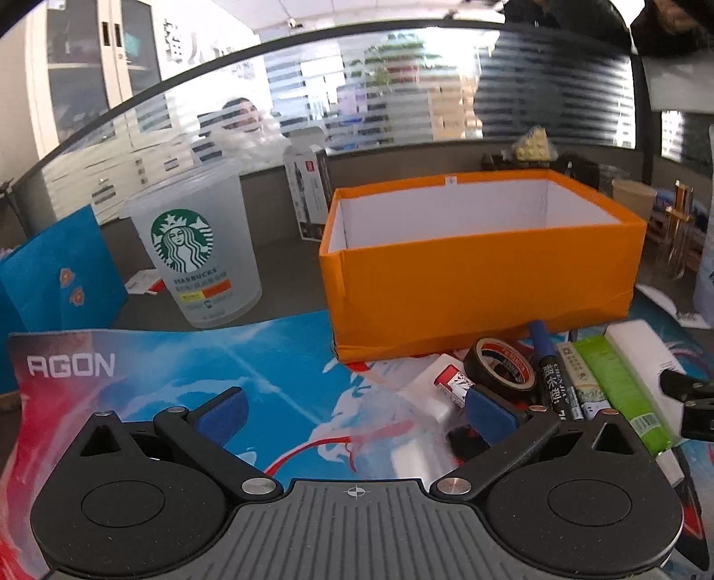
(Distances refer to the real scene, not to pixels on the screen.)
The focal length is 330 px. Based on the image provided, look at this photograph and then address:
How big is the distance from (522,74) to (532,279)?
1.478 ft

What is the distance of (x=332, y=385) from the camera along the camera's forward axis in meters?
0.271

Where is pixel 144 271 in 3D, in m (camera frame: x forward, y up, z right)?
(0.604, 0.078, -0.459)

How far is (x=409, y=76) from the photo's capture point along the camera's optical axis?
439 mm

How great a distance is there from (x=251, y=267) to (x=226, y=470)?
35.6cm

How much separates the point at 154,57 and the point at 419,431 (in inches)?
65.02

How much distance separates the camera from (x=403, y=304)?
249mm

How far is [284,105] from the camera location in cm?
46.5

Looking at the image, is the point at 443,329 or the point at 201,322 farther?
the point at 201,322

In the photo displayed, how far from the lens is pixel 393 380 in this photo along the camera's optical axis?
266 mm

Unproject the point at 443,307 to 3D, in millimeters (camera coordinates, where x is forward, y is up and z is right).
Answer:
(249, 1, 65)

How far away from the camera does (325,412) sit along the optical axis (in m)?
0.248

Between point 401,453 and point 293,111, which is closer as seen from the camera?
point 401,453

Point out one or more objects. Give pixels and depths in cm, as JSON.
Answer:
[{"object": "colourful printed mat", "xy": [147, 356], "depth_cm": 33.2}, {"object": "open orange box", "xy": [481, 276], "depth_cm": 23.4}]

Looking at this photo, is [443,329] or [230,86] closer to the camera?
[443,329]

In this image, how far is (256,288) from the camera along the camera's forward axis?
16.18 inches

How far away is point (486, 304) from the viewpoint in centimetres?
24.6

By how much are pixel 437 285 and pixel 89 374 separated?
0.409 metres
